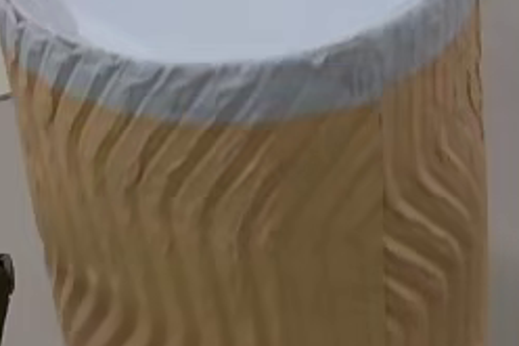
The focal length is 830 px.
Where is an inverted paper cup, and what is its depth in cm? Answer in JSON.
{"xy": [245, 221], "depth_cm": 9.0}
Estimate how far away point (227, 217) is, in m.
0.09
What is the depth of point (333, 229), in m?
0.09
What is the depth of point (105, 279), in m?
0.10
